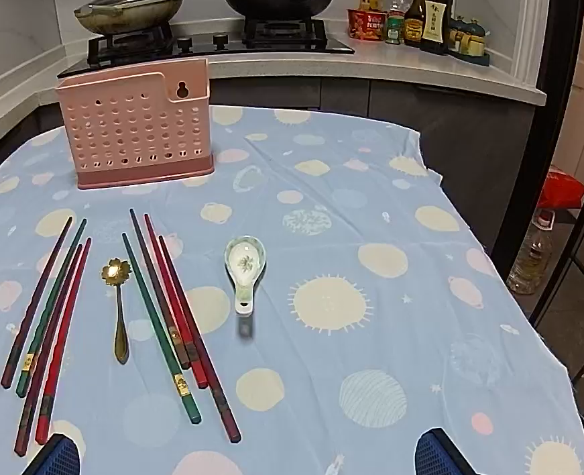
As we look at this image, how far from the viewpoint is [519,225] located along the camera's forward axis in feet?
4.151

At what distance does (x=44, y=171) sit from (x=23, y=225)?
149mm

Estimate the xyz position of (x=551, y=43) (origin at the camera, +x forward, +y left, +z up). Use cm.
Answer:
(92.9, -74.3, 59.6)

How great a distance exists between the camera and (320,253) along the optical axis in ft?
1.310

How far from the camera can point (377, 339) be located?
31.4cm

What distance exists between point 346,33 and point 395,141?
912mm

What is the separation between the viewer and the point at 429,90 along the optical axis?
0.975m

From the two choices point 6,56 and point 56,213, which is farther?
point 6,56

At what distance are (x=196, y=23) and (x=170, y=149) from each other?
1.050 metres

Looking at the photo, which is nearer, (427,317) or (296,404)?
(296,404)

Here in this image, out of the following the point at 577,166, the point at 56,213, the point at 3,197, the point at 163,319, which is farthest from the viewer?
the point at 577,166

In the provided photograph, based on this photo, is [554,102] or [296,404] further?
[554,102]

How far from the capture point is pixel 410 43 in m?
1.261

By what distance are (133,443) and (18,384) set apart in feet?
0.368

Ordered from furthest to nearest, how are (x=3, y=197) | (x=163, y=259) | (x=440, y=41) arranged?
1. (x=440, y=41)
2. (x=3, y=197)
3. (x=163, y=259)

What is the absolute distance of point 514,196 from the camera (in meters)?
1.191

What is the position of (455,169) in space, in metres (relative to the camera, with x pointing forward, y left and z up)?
(1.118, -0.465, 0.209)

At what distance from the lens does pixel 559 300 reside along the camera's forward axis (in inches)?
58.55

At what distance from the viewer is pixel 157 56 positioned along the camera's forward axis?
97.0 centimetres

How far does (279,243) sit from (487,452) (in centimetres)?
26.7

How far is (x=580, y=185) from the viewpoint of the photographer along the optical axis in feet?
4.322

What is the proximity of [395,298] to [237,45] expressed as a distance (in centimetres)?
93.1

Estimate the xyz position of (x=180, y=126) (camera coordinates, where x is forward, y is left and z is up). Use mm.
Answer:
(489, 133, 141)
